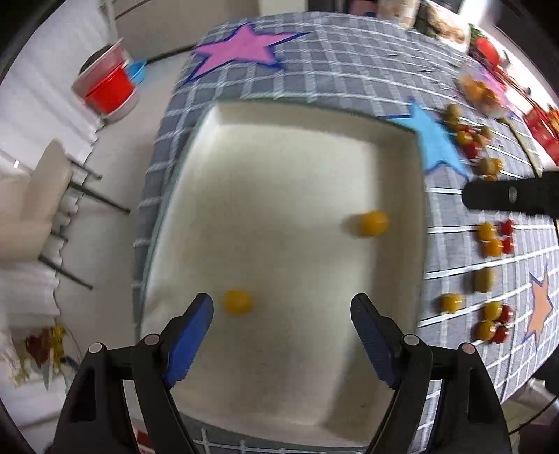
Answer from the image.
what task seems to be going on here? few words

moving small round items to or from a tray

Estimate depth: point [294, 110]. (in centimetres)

The distance from the camera to point [294, 110] is 18.3 centimeters.

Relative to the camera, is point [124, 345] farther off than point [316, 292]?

yes

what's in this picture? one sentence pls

A big off-white tray with two small orange-yellow round items in it sits on a checked, star-patterned tabletop, with more small yellow and red items to its right and black gripper parts with blue tips at the bottom.

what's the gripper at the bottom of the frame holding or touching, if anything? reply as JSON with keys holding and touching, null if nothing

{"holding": null, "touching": null}

